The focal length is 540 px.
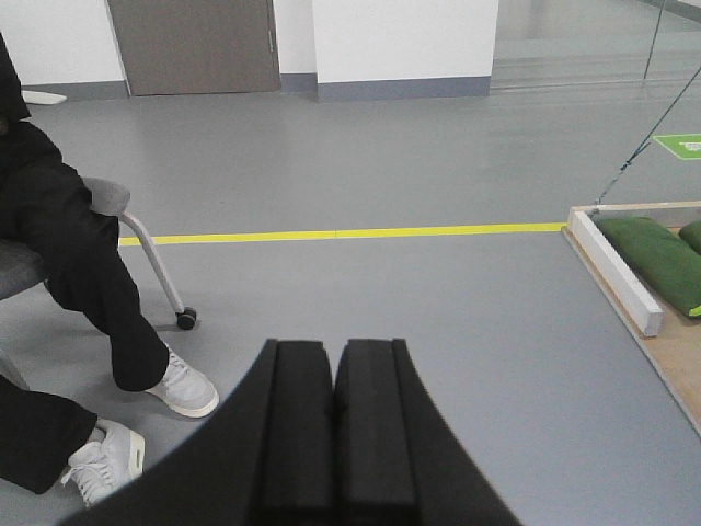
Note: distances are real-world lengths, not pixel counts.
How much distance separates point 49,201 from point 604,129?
94.00 inches

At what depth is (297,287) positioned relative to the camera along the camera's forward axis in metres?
1.613

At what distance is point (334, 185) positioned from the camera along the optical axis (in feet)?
7.148

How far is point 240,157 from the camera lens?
2.468 meters

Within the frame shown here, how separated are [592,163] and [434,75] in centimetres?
107.6

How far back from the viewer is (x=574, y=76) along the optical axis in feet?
10.171

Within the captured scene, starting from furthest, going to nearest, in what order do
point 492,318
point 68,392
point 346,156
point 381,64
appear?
point 381,64, point 346,156, point 492,318, point 68,392

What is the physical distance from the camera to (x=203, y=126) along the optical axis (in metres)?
2.817

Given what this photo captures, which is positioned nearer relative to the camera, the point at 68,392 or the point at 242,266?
the point at 68,392

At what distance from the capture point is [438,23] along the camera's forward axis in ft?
9.307

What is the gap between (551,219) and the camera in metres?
1.878

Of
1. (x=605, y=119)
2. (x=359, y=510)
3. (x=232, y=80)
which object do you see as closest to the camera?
(x=359, y=510)

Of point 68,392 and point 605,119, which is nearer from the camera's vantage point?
point 68,392

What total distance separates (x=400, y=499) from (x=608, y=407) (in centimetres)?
130.1

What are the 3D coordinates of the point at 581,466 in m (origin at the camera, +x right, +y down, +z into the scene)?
(0.479, 0.446, 1.076)

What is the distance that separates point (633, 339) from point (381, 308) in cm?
63.7

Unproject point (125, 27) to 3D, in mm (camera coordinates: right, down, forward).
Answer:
(-1208, -1205, 3095)

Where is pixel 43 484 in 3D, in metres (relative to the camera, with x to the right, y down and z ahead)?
(-0.537, 0.446, 0.991)

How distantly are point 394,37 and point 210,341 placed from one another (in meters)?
2.065

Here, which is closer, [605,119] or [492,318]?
[492,318]

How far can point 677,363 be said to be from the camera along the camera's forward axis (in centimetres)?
127.2

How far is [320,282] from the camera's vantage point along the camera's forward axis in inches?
64.33

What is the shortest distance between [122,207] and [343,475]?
1.231 m
